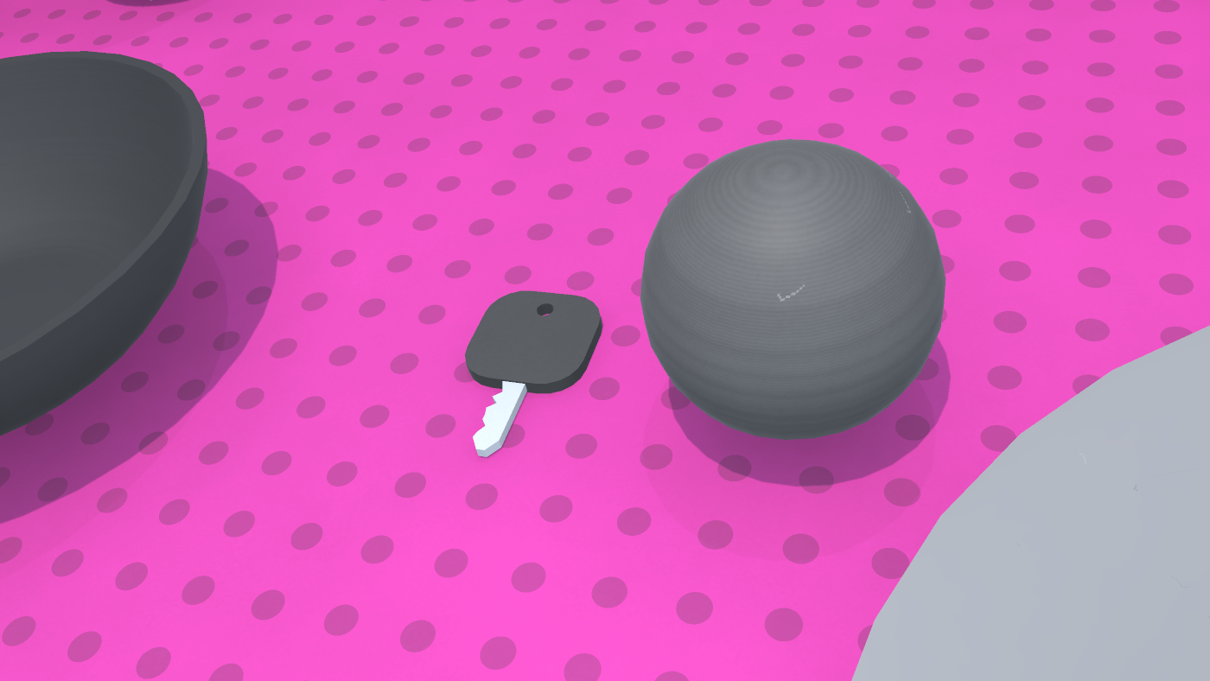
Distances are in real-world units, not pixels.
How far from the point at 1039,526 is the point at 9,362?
0.190 metres

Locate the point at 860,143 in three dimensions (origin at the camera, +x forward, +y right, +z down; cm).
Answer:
(29.5, 6.5, -5.0)

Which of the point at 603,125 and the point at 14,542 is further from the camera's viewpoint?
the point at 603,125

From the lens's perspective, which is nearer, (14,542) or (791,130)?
(14,542)

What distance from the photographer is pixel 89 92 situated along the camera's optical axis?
0.308 m

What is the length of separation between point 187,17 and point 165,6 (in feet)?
0.052

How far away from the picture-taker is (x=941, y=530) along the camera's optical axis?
0.607 ft

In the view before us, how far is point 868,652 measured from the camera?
0.172 metres

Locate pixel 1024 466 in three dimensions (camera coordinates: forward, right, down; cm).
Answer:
(19.2, 7.0, 2.1)

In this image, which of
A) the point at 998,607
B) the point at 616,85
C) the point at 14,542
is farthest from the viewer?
the point at 616,85

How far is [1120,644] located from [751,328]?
7.5 centimetres

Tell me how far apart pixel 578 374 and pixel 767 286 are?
68mm

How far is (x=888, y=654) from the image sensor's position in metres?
0.172

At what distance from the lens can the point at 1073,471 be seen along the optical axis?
192 mm

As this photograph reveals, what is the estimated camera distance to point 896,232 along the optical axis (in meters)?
0.197

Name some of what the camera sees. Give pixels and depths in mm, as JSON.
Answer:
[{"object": "key", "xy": [529, 353], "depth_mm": 255}]

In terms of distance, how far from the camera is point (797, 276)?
0.629ft

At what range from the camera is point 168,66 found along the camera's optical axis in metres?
0.382
